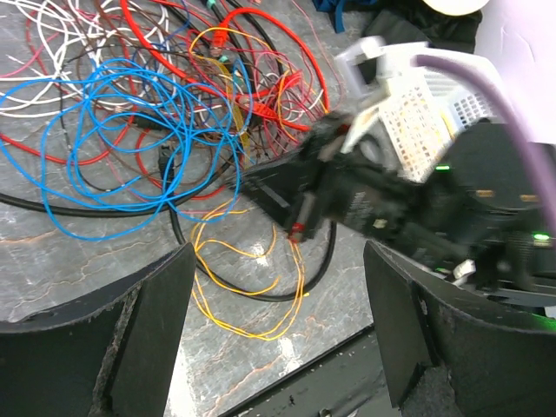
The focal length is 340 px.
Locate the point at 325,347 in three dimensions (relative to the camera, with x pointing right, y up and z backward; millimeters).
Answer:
(47, -151, -374)

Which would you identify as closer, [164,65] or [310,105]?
[164,65]

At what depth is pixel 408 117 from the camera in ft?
1.67

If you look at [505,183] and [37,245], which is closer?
[505,183]

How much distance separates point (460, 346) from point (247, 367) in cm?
28.3

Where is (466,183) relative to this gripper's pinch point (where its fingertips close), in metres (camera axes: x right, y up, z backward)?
(0.097, 0.032, -0.027)

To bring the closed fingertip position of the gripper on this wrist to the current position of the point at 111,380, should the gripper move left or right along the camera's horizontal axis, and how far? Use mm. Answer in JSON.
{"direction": "left", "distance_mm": 37}

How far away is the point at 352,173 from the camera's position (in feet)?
0.81

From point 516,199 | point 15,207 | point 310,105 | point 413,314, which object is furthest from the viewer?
point 310,105

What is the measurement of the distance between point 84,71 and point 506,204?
33.5 cm

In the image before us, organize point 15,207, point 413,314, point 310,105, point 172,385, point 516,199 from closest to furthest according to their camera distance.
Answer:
point 413,314 < point 516,199 < point 15,207 < point 172,385 < point 310,105

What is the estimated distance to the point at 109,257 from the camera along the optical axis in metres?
0.27

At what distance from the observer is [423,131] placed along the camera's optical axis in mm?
491

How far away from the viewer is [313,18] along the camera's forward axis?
53.5cm

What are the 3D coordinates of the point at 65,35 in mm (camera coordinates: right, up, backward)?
(-189, 152, -294)

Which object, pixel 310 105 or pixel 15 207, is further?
pixel 310 105

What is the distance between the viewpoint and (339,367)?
1.235 feet

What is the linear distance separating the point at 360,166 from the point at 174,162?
7.07 inches

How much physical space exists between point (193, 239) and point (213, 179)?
63 mm

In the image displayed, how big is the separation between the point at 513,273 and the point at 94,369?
0.25 m

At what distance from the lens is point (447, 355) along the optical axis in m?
0.07

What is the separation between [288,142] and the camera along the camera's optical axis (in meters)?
0.42

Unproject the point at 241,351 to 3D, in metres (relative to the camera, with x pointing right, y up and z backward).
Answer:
(-0.039, -0.132, -0.316)

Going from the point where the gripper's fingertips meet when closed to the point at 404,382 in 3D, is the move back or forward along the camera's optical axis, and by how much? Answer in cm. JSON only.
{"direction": "back", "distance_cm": 4.9}

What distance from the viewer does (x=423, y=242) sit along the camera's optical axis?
0.24 metres

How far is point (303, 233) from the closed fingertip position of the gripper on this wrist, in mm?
126
